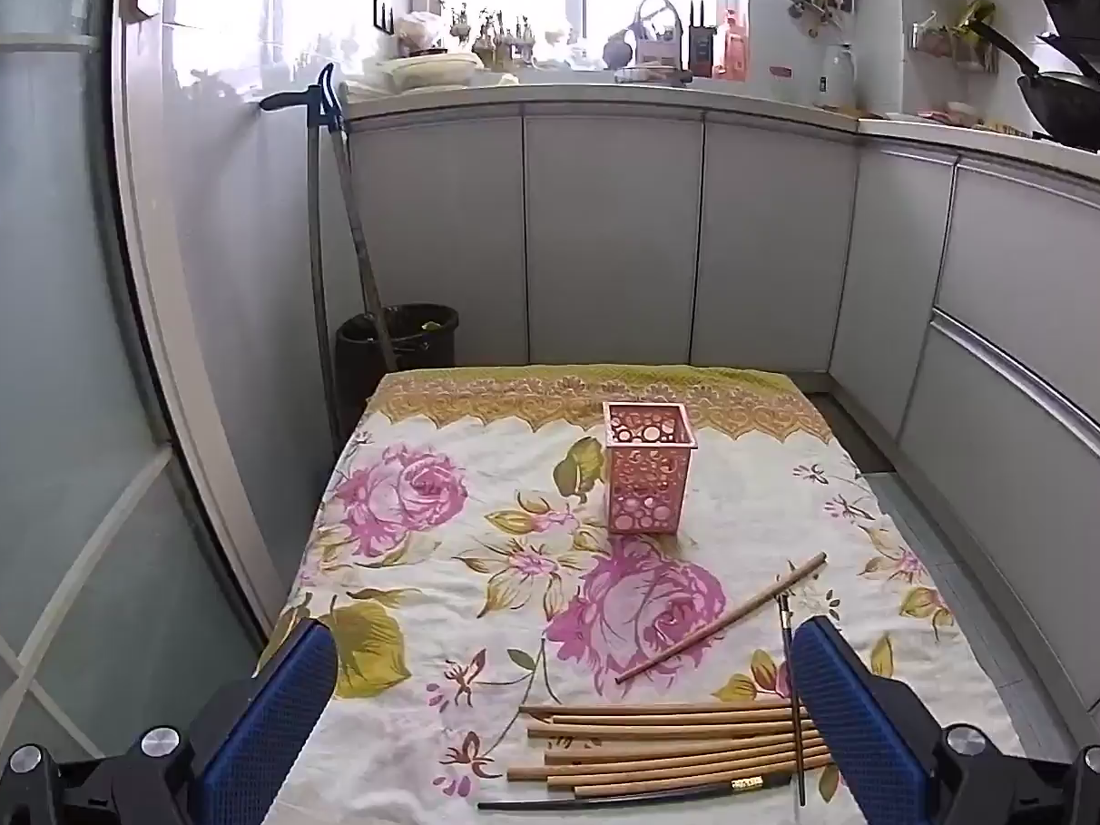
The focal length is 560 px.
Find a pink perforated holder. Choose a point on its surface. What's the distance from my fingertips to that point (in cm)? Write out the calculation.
Where the fingertips would meet: at (566, 615), depth ≈ 13.1 cm
Pink perforated holder: at (665, 459), depth ≈ 47.4 cm
Forward = object depth − fingertip depth = 47.4 − 13.1 = 34.3 cm
Right of the fingertips ≈ 8.4 cm
Down from the fingertips ≈ -4.3 cm
Distance = √(forward² + right² + down²) = √(34.3² + 8.4² + (-4.3)²) = 35.6 cm
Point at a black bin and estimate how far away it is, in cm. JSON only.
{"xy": [408, 319], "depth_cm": 120.6}
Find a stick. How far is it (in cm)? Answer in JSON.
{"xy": [741, 611], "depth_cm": 43.3}
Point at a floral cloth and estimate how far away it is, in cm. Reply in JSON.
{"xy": [474, 590], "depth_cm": 45.9}
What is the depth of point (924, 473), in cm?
99.4
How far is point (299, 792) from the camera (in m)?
0.286
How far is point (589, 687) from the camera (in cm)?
37.9
